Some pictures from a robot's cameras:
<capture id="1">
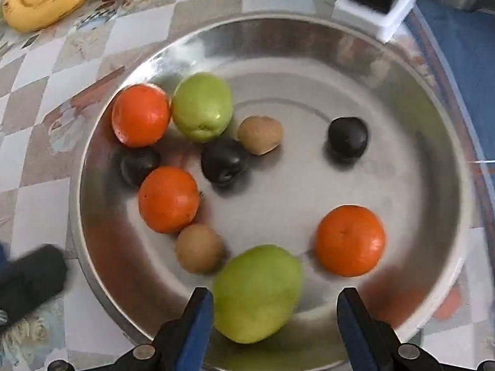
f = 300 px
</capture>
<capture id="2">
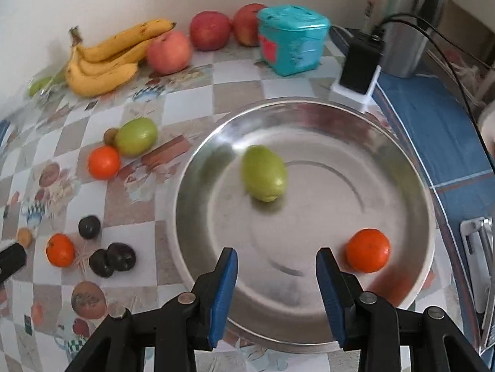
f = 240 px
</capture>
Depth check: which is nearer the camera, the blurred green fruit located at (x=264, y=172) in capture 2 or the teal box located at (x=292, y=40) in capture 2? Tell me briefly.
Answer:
The blurred green fruit is nearer.
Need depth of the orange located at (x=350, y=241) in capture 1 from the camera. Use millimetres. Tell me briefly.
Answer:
About 135 millimeters.
